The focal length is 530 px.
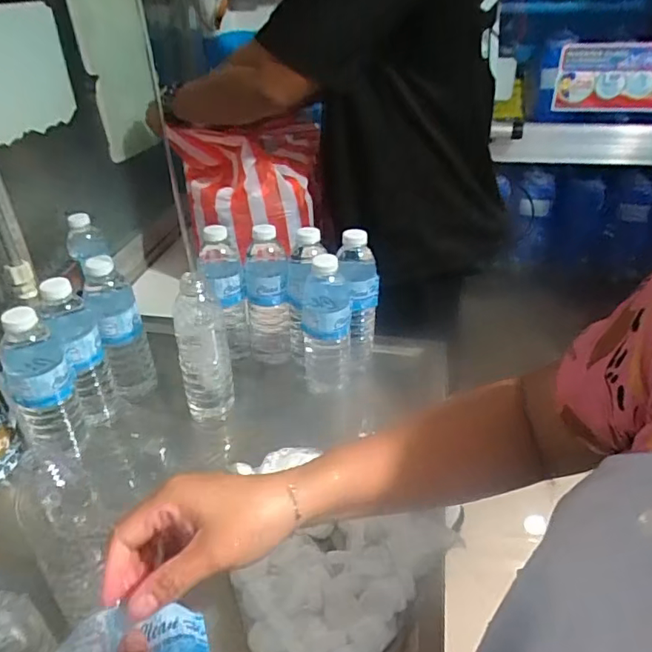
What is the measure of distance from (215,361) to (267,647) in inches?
12.35

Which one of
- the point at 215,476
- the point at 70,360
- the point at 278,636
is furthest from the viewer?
the point at 70,360

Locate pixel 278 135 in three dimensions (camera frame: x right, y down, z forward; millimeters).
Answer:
(-103, -412, 1140)

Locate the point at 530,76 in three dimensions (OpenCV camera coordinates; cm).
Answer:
(87.1, -106.1, 224.8)

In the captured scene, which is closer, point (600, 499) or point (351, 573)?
point (600, 499)

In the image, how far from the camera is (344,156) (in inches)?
42.50

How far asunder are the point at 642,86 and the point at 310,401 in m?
1.21

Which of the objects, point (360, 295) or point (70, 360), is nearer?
point (70, 360)

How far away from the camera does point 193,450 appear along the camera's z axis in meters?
0.70

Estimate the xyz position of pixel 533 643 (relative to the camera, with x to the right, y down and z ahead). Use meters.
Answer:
(0.127, 0.194, 0.322)

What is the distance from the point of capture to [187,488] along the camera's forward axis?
1.073 feet

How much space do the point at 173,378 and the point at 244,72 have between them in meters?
0.46

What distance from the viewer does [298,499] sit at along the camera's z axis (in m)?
0.34

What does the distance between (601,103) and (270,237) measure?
1.10 m

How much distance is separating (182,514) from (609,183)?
1458 millimetres

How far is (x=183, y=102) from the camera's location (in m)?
0.89

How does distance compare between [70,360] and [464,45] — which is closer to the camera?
[70,360]

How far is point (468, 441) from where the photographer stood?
0.40 meters

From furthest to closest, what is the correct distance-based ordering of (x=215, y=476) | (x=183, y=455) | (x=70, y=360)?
1. (x=183, y=455)
2. (x=70, y=360)
3. (x=215, y=476)

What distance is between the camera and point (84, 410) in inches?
26.23

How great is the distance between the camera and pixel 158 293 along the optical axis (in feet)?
3.72

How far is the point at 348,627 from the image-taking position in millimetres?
466

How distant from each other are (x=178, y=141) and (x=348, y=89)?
1.090 feet
